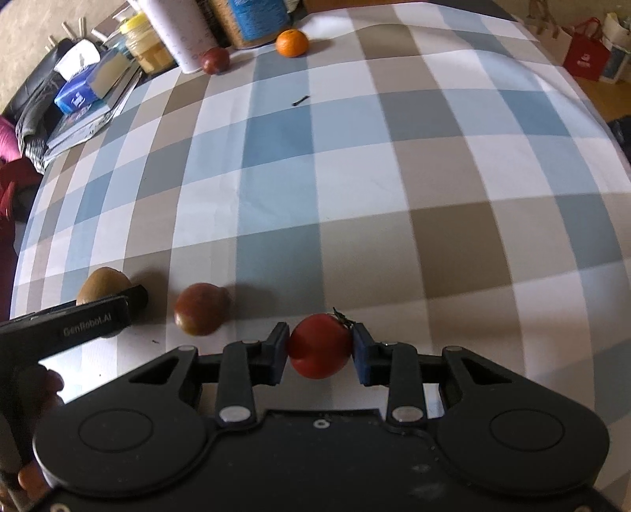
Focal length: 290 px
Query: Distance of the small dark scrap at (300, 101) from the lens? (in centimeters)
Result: ~26.0 cm
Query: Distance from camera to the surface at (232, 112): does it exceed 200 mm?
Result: yes
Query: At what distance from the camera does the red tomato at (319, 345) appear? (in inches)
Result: ~4.9 in
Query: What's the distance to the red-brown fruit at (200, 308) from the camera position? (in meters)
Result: ~0.174 m
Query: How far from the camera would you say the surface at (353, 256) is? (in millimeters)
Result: ~199 mm
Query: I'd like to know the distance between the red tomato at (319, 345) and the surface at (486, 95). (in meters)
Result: ~0.276 m
